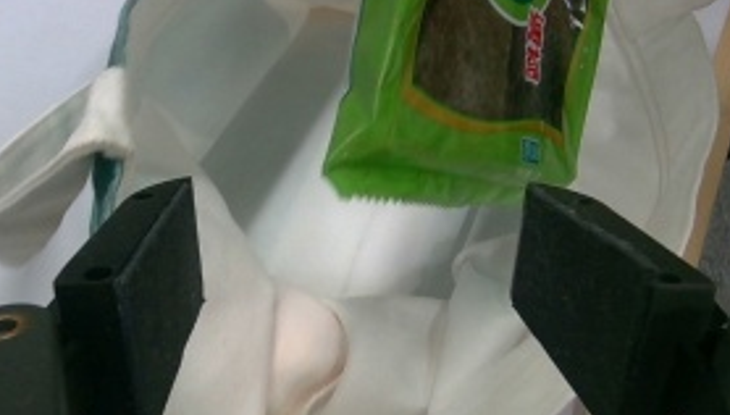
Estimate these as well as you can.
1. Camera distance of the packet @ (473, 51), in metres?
0.149 m
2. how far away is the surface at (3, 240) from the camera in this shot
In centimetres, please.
15.3 cm
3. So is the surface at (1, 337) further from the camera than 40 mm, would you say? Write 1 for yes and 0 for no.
1
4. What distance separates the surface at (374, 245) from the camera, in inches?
10.7 in
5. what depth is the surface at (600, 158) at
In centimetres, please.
27.2 cm
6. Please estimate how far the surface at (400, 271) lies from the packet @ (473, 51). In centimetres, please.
13.9 cm
